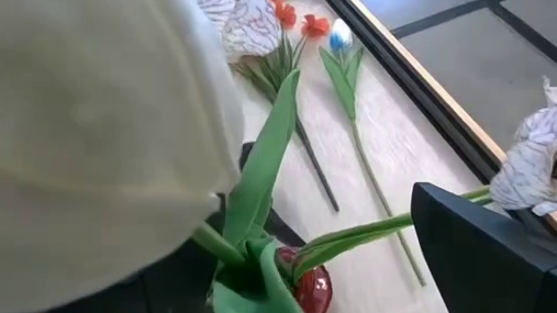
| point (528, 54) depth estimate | 4.7 ft. |
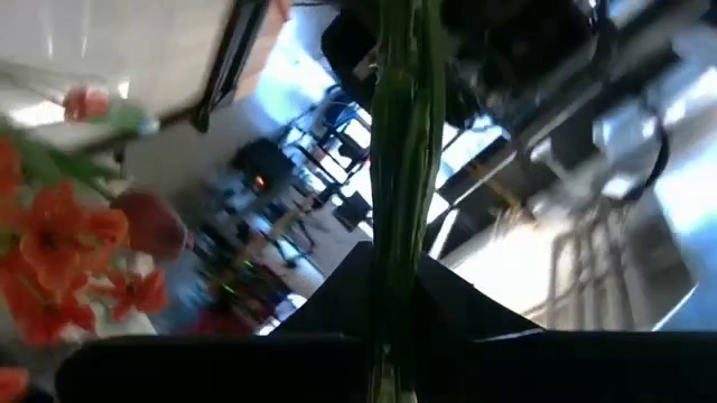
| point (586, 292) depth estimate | 9.2 ft. |
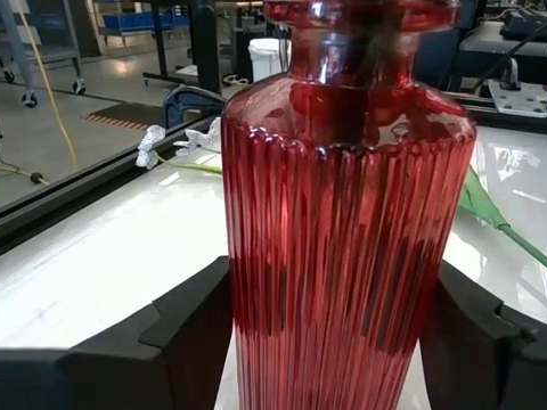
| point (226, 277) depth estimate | 0.3 ft. |
